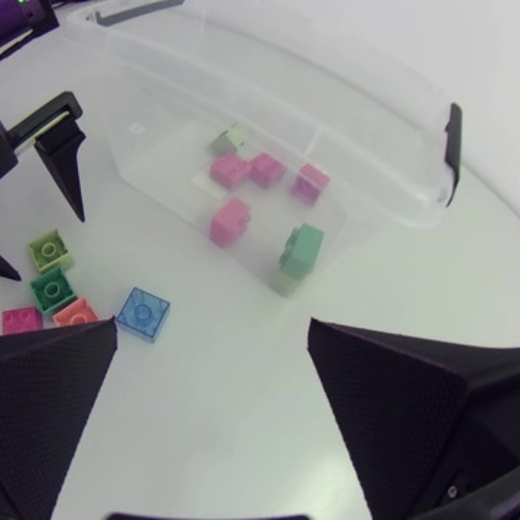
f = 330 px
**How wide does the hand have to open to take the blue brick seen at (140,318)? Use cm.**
3.2 cm

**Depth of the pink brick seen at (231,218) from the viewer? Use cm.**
26.2 cm

